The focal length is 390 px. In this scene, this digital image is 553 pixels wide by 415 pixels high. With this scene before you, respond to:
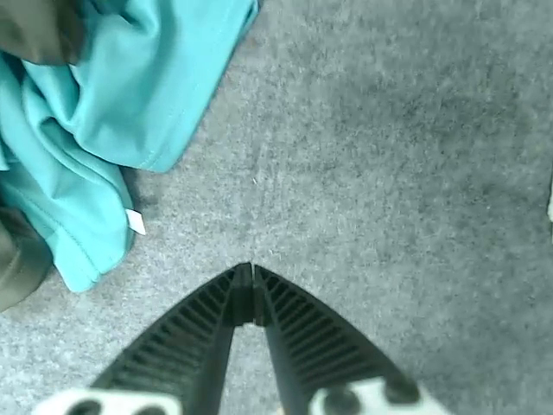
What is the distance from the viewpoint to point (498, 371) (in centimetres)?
24.7

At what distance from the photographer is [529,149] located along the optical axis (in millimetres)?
218

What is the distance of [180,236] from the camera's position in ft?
0.772

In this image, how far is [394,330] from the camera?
24.2cm

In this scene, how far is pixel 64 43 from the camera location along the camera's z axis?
0.164m

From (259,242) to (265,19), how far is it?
0.124 meters

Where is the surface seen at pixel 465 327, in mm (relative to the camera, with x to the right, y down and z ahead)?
(117, 73, 241)

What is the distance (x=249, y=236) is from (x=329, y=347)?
14.6 centimetres

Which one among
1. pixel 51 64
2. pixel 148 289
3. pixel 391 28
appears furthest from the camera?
pixel 148 289

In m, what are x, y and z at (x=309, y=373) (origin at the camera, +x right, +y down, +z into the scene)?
(0.007, 0.035, 0.083)

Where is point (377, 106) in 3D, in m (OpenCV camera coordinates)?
(0.056, -0.056, 0.216)

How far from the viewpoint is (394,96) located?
0.215 meters

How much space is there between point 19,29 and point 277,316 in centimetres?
15.5

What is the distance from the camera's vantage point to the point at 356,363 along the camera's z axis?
8.5cm

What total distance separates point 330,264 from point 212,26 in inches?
5.81

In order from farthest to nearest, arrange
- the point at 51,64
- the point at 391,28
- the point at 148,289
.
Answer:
the point at 148,289, the point at 391,28, the point at 51,64

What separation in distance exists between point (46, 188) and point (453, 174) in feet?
0.734

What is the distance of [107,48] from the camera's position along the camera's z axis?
183 mm

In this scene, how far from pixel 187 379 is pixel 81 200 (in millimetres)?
167

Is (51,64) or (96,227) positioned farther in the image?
(96,227)

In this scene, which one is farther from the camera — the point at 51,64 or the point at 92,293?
the point at 92,293

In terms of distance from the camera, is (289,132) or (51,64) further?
(289,132)

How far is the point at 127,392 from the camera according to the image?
0.077 meters
